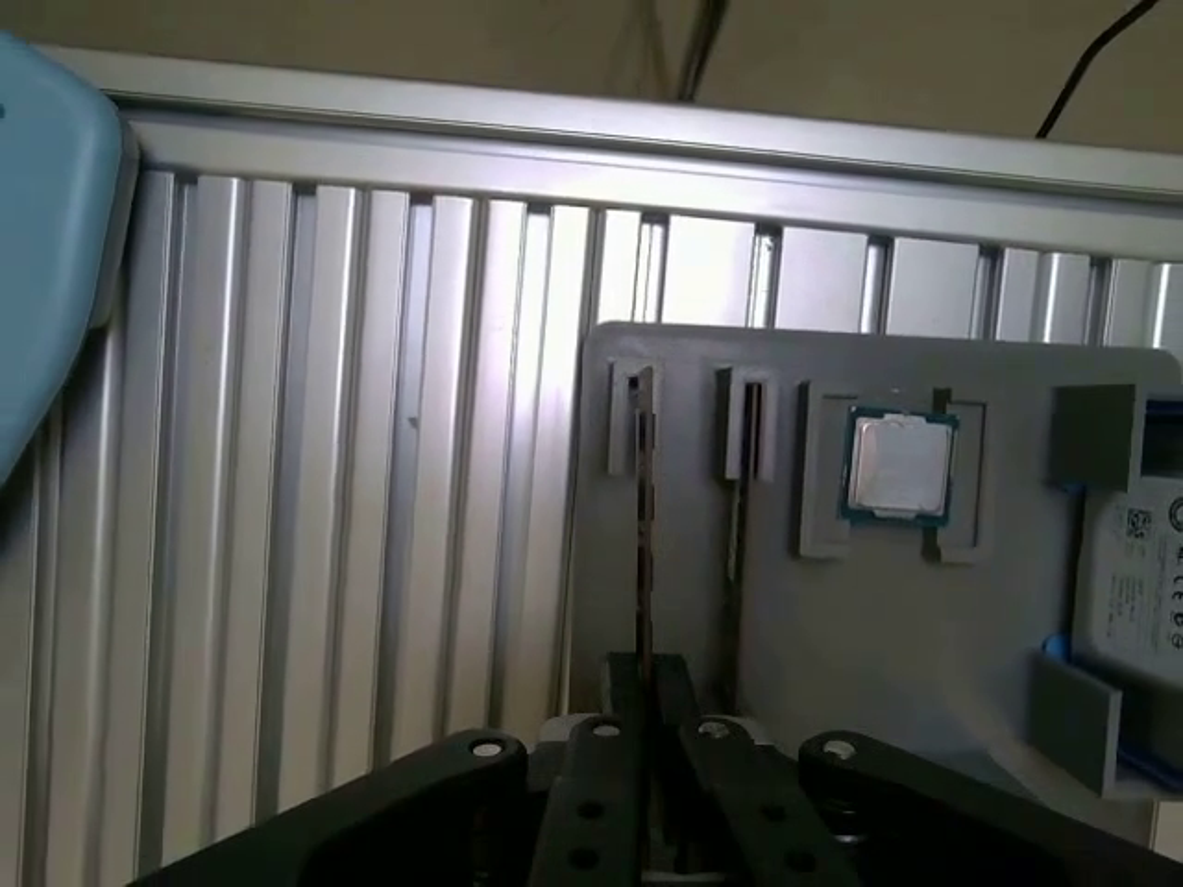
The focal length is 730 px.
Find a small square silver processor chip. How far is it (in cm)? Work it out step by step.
Position in the image: (901, 451)
Opposite edges: (895, 520), (904, 414)
Apparent span = √((904 − 895)² + (520 − 414)²) = 106 px
Physical span ≈ 3.5 cm
Distance from the camera = focal length × physical span / apparent span = 730 × 3.5 / 106 = 24.1 cm
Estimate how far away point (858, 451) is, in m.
0.234
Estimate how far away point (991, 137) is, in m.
0.249
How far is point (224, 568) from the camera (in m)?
0.249
